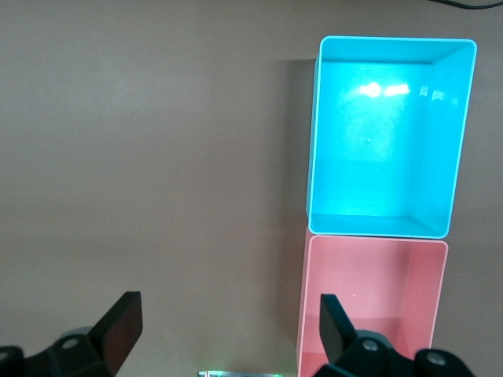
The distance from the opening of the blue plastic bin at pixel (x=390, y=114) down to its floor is 95 millimeters.
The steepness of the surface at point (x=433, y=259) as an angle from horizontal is 85°.
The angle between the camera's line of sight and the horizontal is 80°.
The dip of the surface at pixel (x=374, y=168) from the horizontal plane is 1°.
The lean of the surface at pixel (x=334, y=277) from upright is 90°.
